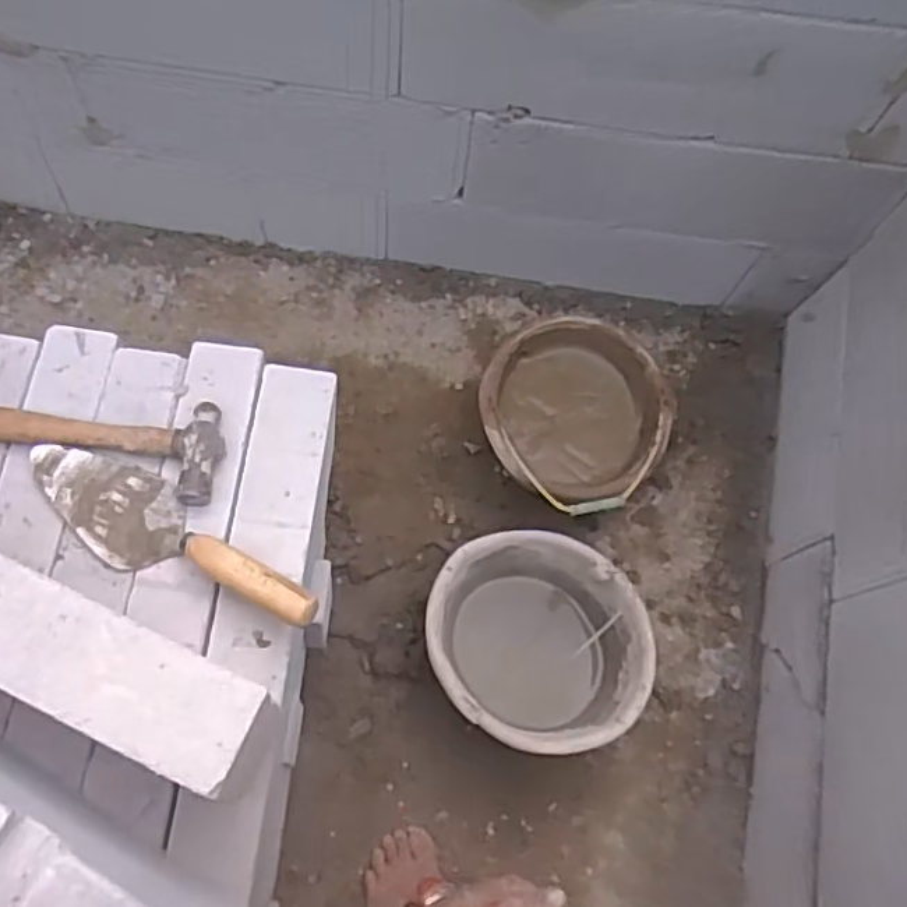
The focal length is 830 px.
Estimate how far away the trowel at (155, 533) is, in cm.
74.0
